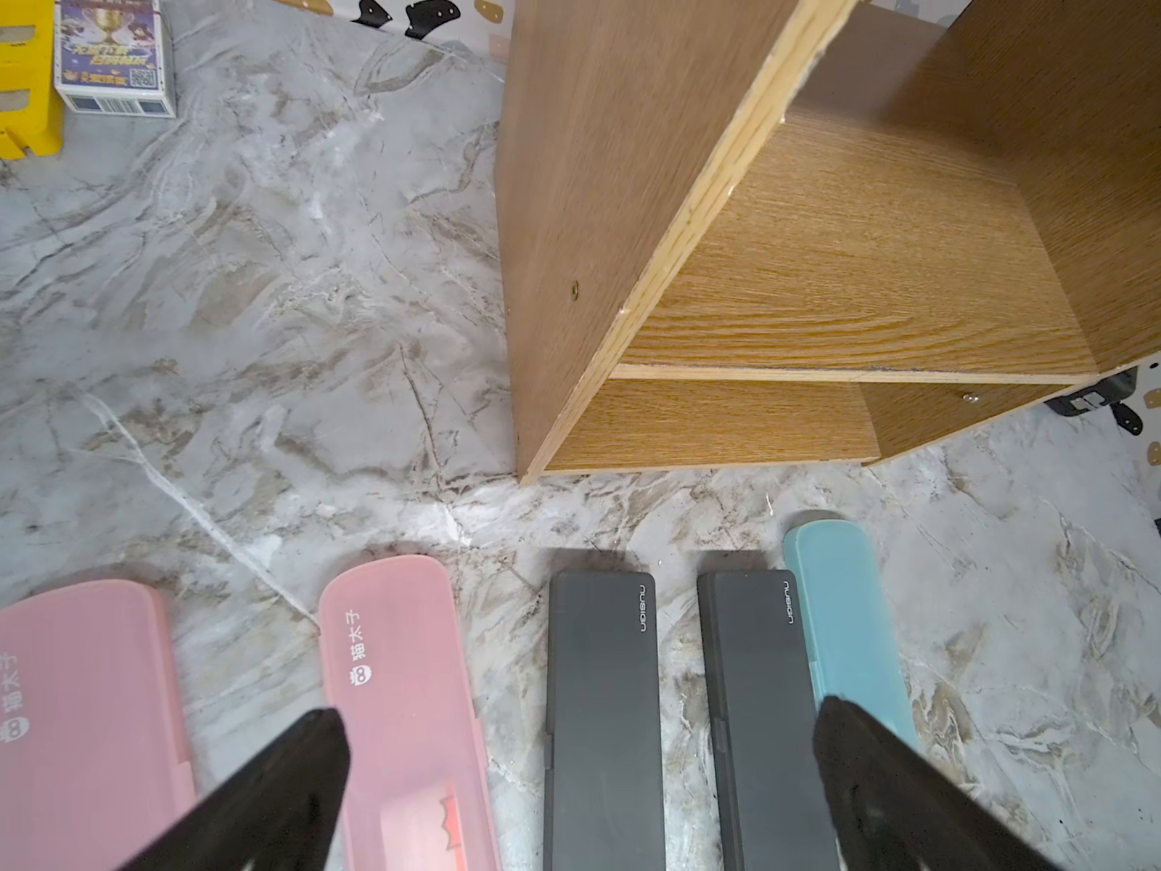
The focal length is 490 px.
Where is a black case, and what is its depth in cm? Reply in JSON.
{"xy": [601, 639], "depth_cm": 30.3}
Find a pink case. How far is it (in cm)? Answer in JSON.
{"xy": [75, 718], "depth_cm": 23.8}
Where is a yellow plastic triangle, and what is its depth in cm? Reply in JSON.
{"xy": [17, 134], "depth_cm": 30.9}
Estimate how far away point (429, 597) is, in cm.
29.1
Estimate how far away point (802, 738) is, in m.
0.320
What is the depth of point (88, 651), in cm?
24.6
